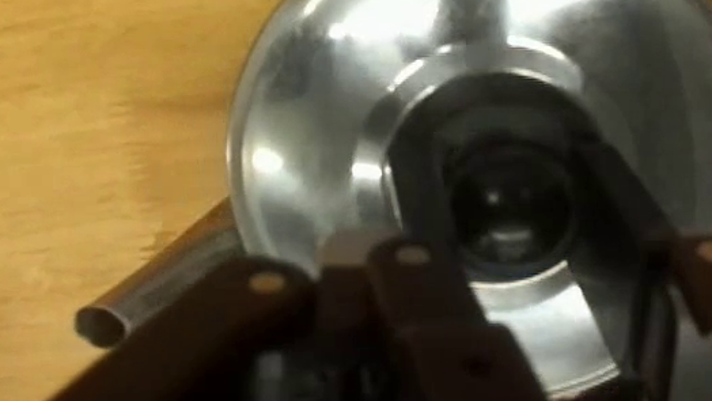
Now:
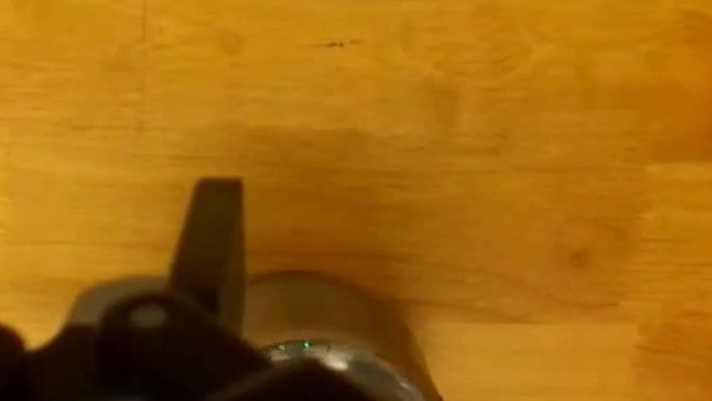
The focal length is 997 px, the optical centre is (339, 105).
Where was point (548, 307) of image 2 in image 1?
out of view
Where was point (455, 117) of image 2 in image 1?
out of view
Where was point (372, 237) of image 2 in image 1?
out of view
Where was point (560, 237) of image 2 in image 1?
out of view
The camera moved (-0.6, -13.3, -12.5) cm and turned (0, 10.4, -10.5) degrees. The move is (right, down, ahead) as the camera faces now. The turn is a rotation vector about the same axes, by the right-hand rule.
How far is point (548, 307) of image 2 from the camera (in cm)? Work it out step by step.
Same point in image 1: out of view, so can't triangulate
Depth ≈ 42.5 cm
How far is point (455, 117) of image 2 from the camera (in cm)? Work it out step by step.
Same point in image 1: out of view, so can't triangulate
Depth ≈ 38.7 cm
